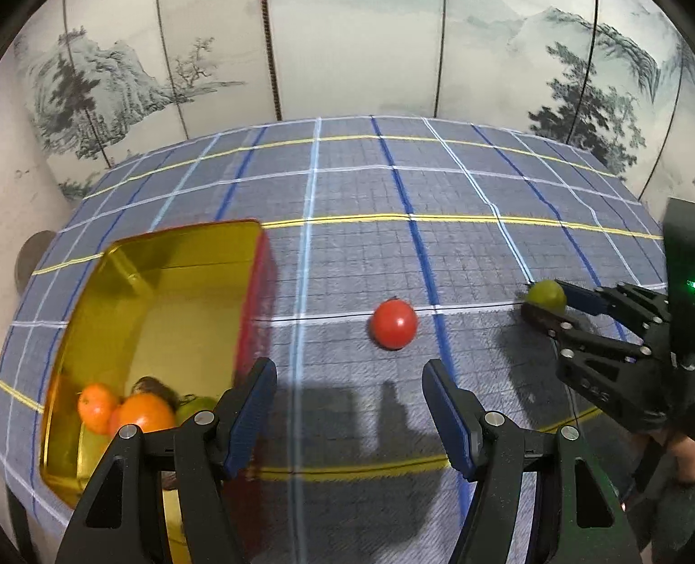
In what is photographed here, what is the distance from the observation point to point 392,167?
1.114 feet

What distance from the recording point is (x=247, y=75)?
650 millimetres

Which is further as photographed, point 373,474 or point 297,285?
point 297,285

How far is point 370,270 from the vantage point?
23.1 centimetres

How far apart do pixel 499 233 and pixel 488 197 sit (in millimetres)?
70

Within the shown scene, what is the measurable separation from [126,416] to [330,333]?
5.75 inches

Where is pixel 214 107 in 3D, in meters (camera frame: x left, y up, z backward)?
(0.471, 0.627, -0.766)

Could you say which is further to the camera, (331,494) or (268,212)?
(268,212)

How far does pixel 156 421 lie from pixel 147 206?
34.5 centimetres

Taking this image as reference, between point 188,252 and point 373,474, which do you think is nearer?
point 373,474

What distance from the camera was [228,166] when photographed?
1.206 feet

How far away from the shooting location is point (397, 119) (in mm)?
469

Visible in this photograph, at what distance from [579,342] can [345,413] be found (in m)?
0.153

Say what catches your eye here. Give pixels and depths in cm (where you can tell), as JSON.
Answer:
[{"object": "red tomato", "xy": [393, 324], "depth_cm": 17.2}, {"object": "painted folding screen", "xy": [347, 42]}, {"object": "blue-grey checked cloth", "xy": [438, 255], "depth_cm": 24.0}]

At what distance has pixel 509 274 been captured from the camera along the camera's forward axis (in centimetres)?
22.5

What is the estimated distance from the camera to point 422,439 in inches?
5.71

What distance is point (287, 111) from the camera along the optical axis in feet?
2.401

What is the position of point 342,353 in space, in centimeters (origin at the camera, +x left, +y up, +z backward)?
(0.4, -4.9, -18.5)
